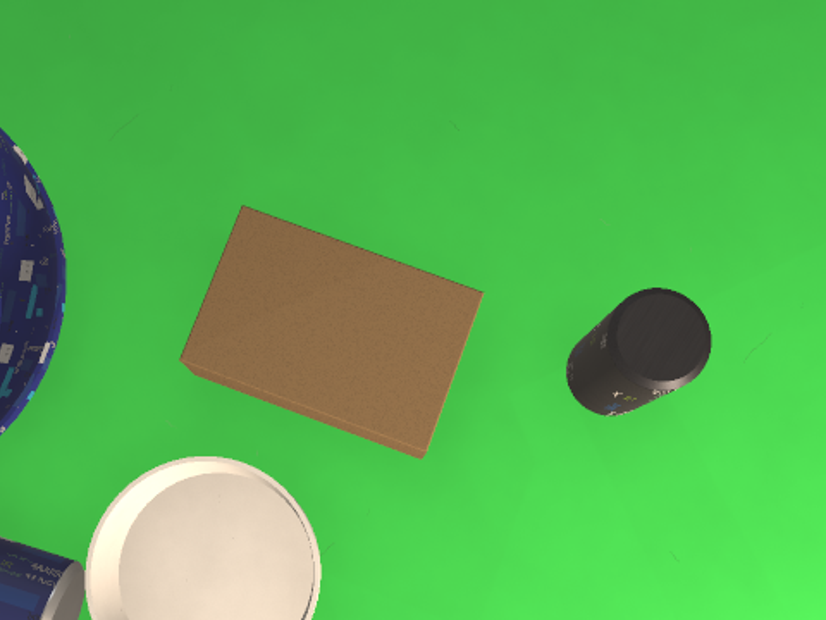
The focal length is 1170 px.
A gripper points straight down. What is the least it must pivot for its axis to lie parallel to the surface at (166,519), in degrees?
90°
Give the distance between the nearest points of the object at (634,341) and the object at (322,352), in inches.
2.5 inches
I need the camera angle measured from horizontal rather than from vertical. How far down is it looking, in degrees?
79°
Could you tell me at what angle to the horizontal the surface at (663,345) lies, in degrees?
0°
